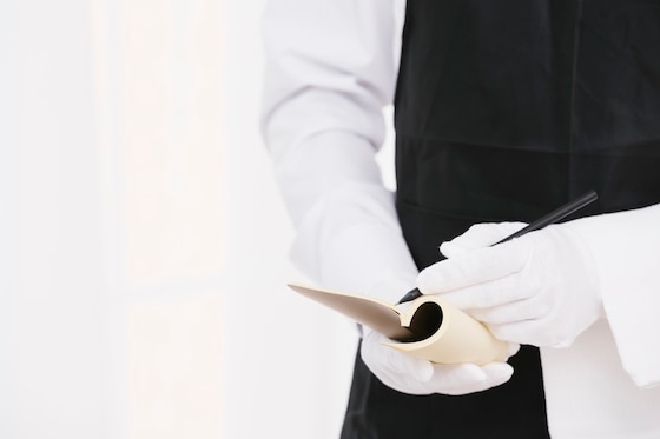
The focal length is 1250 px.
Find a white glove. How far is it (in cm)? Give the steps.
Location: (521, 281)
Edges: (424, 270), (601, 303)
Size in the image = sqrt((601 - 424)^2 + (303 - 270)^2) = 180 px
Physical size ≈ 12.3 cm
Depth = focal length * physical size / size in the image = 1250 * 12.3 / 180 = 85.4 cm
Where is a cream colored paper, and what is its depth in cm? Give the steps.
Location: (426, 324)
Edges: (289, 284), (506, 354)
Size in the image = sqrt((506 - 289)^2 + (354 - 284)^2) = 228 px
Physical size ≈ 15.1 cm
Depth = focal length * physical size / size in the image = 1250 * 15.1 / 228 = 82.8 cm
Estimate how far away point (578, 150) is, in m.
0.939
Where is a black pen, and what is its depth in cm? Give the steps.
Location: (529, 228)
Edges: (400, 301), (595, 193)
Size in the image = sqrt((595 - 400)^2 + (301 - 193)^2) = 223 px
Physical size ≈ 14.9 cm
Depth = focal length * physical size / size in the image = 1250 * 14.9 / 223 = 83.5 cm
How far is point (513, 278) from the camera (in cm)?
83.9
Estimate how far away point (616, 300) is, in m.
0.857
